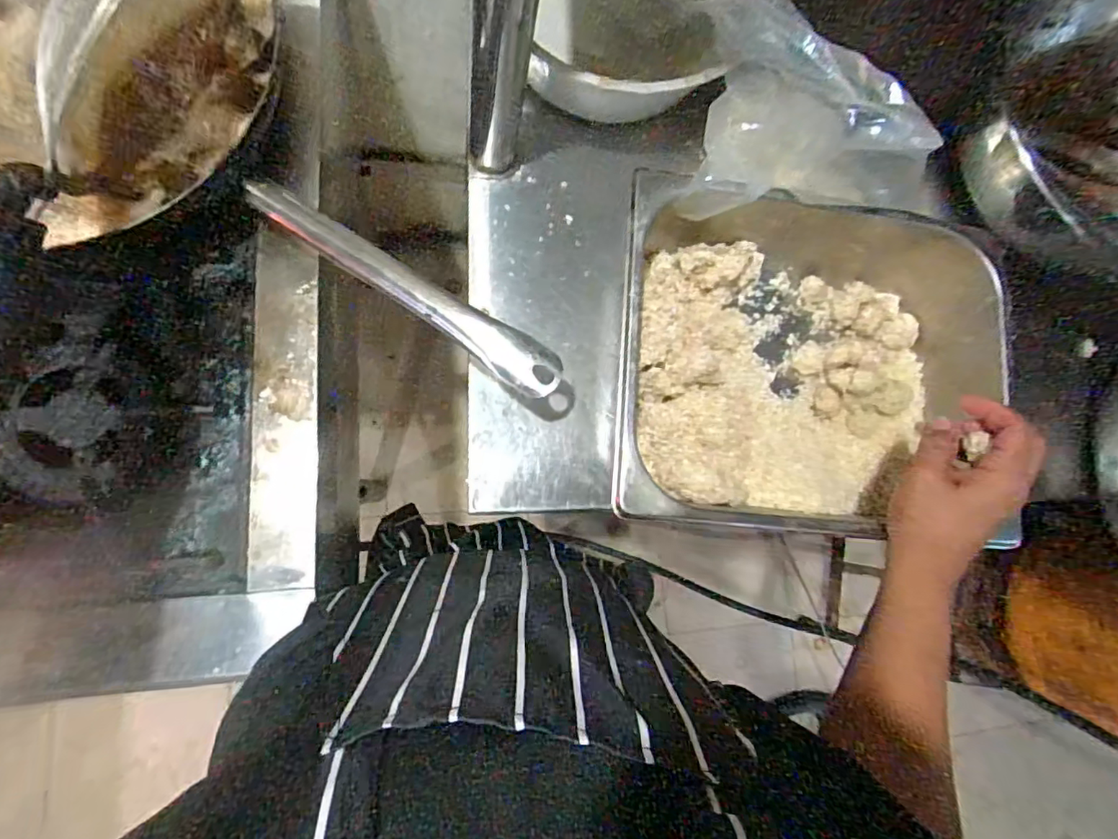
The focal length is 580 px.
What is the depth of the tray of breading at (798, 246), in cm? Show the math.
Edges: (621, 350), (1009, 350)
Physical size ≈ 32.4 cm
Apparent size = 1009 - 621 = 388 px
Depth = focal length * physical size / apparent size = 580 * 32.4 / 388 = 48.4 cm
